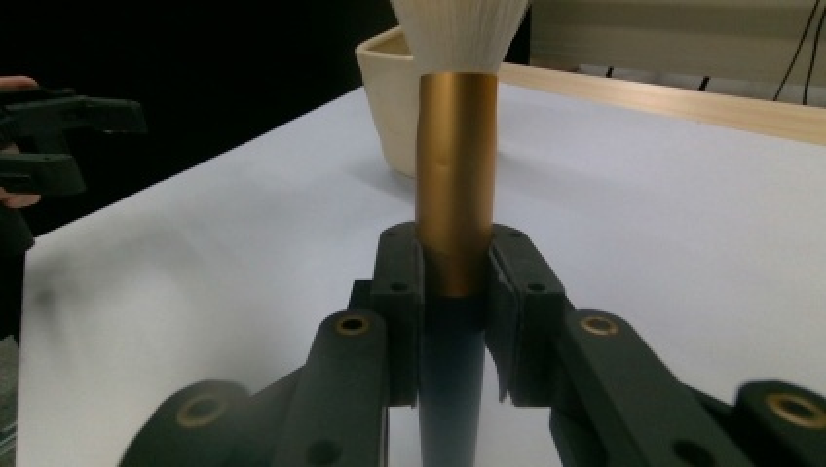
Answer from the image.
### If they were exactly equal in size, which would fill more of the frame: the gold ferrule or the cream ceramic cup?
the gold ferrule

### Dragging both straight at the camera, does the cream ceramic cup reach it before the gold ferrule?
no

